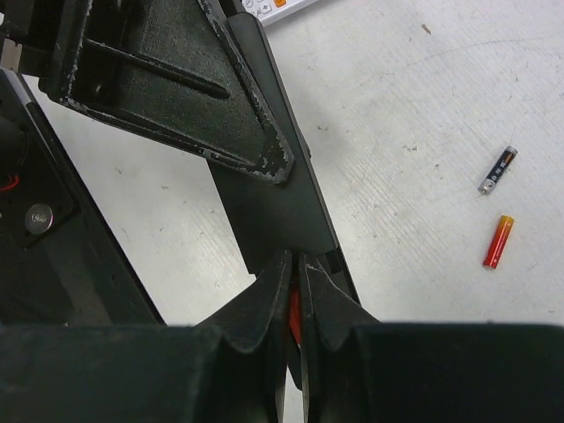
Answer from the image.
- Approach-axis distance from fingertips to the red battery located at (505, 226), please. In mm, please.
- 109 millimetres ahead.
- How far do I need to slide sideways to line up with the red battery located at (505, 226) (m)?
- Just about 0.163 metres to the right.
